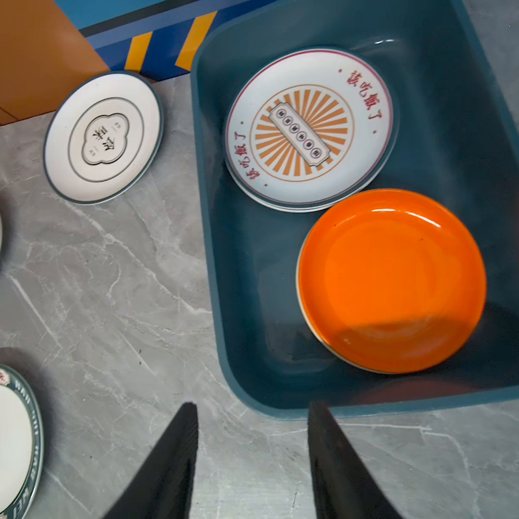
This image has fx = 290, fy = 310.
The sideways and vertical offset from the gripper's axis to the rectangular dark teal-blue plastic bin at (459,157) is 19.0 centimetres right and 4.1 centimetres up.
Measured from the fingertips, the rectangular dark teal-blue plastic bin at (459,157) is 29.2 centimetres away.
